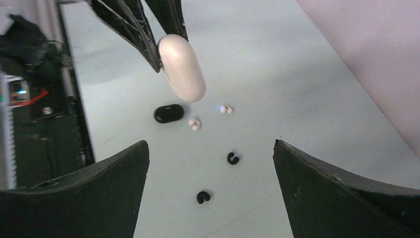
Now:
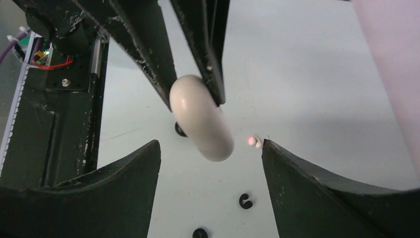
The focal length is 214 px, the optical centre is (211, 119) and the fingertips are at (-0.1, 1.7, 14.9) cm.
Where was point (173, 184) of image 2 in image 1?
[167, 164]
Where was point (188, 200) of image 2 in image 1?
[184, 172]
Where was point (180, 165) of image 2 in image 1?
[168, 147]
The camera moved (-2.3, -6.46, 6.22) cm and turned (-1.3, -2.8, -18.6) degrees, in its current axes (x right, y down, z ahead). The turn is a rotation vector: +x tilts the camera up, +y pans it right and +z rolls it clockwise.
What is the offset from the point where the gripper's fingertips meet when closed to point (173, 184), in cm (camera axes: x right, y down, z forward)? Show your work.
In image 1: (167, 164)
Lens distortion: small
Without the rotation = (167, 164) rotated by (1.3, 2.8, 18.6) degrees = (167, 144)
Shift in y = 144 - 184 = -40 px
Pixels from centre = 144 - 119 = 25 px
Depth = (focal length × move down - pixels from centre × move ahead) / shift = (214 × (-6.46) - 25 × 6.22) / (-40) = (-1382.44 - 155.5) / (-40) = -1537.94 / (-40) = 38.4 cm
Right of the camera = (x - centre x) × depth / focal length = (173 - 211) × 38.4 / 214 = -6.8 cm
Down from the camera = (y - centre y) × depth / focal length = (184 - 119) × 38.4 / 214 = 11.7 cm
Offset = (right, down, depth) - fingertips = (-6.8, 11.7, 38.4) - (-0.1, 1.7, 14.9) = (-6.7, 10.0, 23.5) cm
Between the fingers? no
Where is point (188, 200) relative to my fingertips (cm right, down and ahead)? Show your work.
In image 1: (184, 172)
Lens distortion: small
Without the rotation = (184, 172) rotated by (1.3, 2.8, 18.6) degrees = (180, 157)
Shift in y = 157 - 200 = -43 px
Pixels from centre = 157 - 119 = 38 px
Depth = (focal length × move down - pixels from centre × move ahead) / shift = (214 × (-6.46) - 38 × 6.22) / (-43) = (-1382.44 - 236.36) / (-43) = -1618.8 / (-43) = 37.6 cm
Right of the camera = (x - centre x) × depth / focal length = (188 - 211) × 37.6 / 214 = -4.0 cm
Down from the camera = (y - centre y) × depth / focal length = (200 - 119) × 37.6 / 214 = 14.2 cm
Offset = (right, down, depth) - fingertips = (-4.0, 14.2, 37.6) - (-0.1, 1.7, 14.9) = (-3.9, 12.5, 22.7) cm
Between the fingers? no
